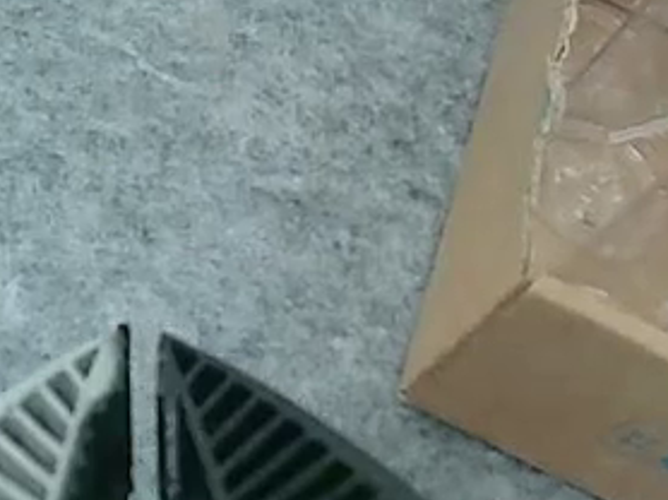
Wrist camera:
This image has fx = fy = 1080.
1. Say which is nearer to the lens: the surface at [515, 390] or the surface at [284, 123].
The surface at [515, 390]
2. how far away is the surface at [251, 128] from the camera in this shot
0.233 m
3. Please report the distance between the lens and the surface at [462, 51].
0.267 m
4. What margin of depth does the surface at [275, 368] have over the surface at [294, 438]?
0.099 m
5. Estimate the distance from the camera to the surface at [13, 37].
0.222 m
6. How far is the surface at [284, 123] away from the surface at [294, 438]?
0.134 m
